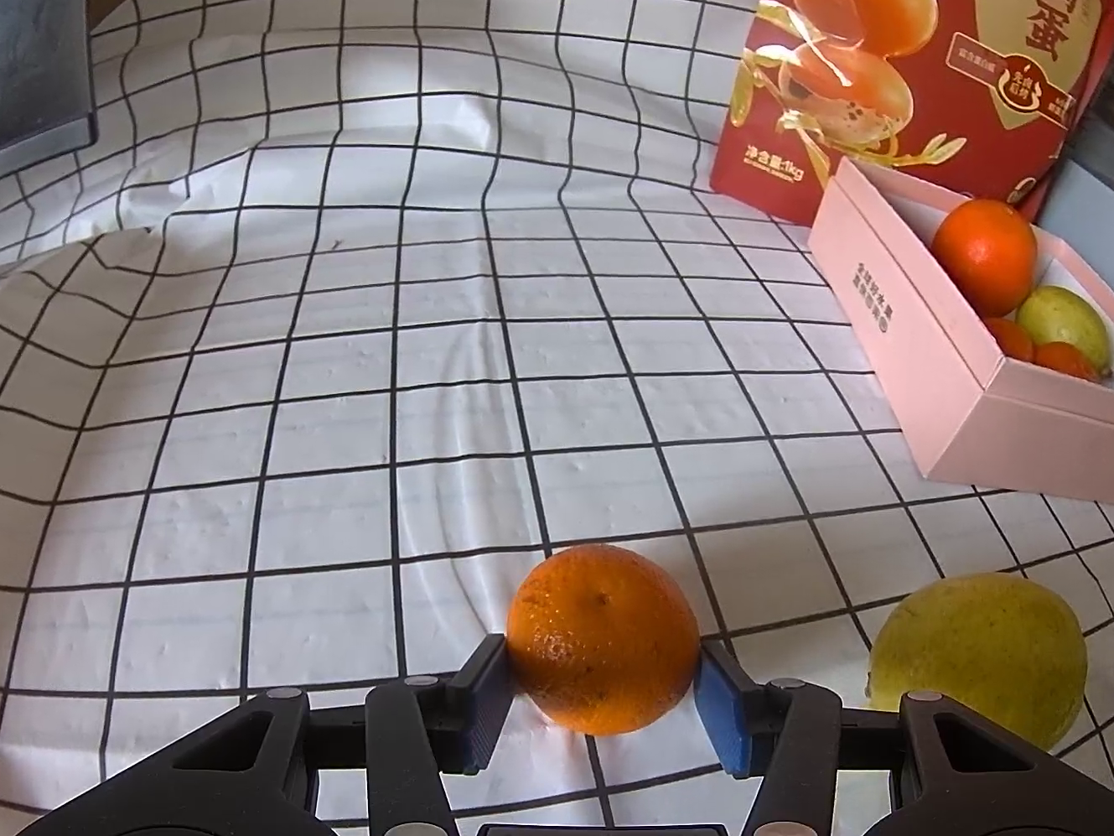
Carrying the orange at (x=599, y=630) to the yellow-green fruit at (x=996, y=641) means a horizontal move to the right in the frame.
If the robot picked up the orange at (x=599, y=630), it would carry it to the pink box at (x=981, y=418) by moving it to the right in the frame.
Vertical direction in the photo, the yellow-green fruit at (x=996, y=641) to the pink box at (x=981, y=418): up.
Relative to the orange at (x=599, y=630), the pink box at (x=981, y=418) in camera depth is farther.
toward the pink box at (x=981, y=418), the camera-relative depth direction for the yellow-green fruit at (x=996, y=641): farther
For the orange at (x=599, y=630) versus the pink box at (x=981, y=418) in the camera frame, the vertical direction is down.
